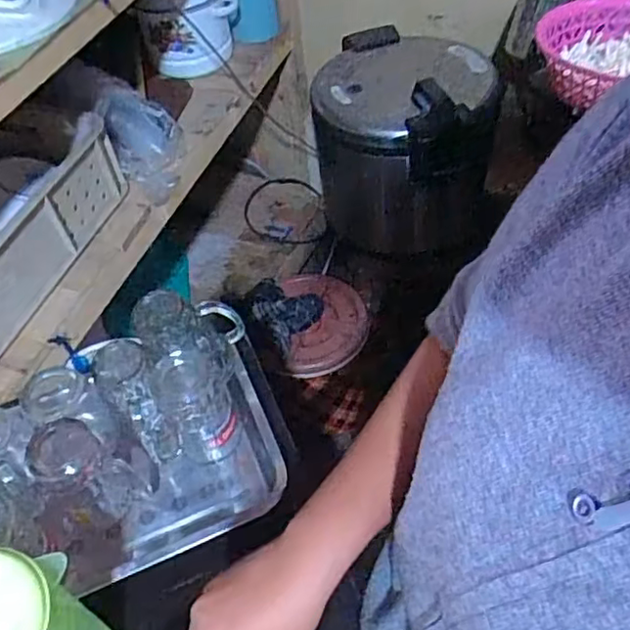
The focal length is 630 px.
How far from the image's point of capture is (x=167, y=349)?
0.672 m

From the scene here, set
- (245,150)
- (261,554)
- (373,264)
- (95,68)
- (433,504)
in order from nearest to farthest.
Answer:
1. (433,504)
2. (261,554)
3. (95,68)
4. (373,264)
5. (245,150)

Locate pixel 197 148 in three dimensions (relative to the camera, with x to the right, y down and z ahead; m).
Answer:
(-0.229, -0.324, 1.217)

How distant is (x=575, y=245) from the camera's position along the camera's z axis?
290mm

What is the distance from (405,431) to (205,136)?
0.944 meters

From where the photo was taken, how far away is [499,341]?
1.028 feet

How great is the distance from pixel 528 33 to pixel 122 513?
1.121m

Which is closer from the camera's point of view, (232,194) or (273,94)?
(273,94)

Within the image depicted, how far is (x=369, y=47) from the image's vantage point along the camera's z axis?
1.404 metres

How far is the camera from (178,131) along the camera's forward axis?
1189mm

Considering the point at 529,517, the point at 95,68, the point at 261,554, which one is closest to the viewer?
the point at 529,517

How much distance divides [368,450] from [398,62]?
111.3 centimetres

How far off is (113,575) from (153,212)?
2.210 ft

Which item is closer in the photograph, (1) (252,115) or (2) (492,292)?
(2) (492,292)

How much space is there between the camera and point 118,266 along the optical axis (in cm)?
107.0

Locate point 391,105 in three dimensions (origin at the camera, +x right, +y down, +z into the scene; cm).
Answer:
(15.0, -41.1, 122.8)

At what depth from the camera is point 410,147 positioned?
122.9cm

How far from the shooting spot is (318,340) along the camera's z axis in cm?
138.6

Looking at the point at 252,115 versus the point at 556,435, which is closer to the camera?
the point at 556,435

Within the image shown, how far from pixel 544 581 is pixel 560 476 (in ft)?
0.136

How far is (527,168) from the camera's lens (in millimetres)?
1023

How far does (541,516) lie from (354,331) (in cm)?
116.2

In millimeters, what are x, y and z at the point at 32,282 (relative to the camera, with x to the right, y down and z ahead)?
(-440, -51, 978)
